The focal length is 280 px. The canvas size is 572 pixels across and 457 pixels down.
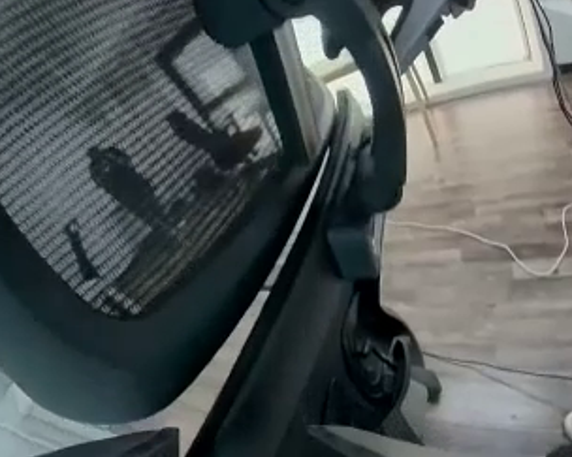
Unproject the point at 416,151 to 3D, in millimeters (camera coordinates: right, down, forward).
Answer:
(989, -605, 2139)

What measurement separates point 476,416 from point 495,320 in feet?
1.295

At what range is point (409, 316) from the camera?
1184 millimetres

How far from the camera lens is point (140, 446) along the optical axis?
56 mm

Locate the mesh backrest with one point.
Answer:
[113, 113]

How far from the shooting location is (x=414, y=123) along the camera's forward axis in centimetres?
245.1

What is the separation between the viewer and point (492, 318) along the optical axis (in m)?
0.998

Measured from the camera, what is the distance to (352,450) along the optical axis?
0.202ft

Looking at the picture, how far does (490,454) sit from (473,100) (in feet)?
8.818

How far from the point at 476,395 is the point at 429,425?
0.201 m

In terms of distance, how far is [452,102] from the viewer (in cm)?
246.1

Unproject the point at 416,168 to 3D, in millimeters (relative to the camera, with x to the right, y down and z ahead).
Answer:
(910, -439, 1974)

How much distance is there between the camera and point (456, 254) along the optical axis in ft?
4.297

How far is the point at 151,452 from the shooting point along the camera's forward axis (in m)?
0.056
